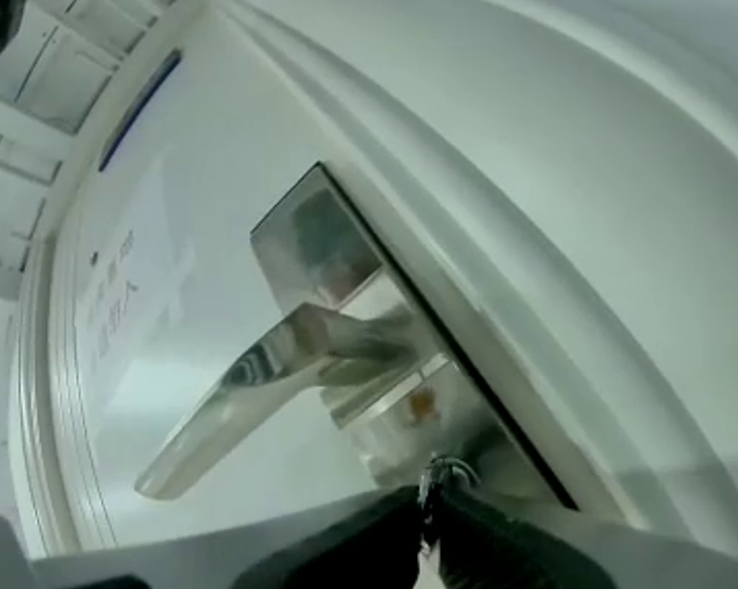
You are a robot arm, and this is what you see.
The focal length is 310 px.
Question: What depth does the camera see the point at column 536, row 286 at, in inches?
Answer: It's about 3.6 inches away.

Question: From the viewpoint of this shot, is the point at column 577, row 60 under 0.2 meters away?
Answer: yes

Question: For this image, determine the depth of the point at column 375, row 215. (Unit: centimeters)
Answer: 16.9 centimeters.

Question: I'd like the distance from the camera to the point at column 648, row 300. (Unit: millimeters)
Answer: About 68 millimeters from the camera.

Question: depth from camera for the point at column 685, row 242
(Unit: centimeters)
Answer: The camera is 6.1 centimeters from the point at column 685, row 242.

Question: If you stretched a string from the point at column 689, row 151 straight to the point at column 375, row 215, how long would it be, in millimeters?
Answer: Around 140 millimeters, point to point.

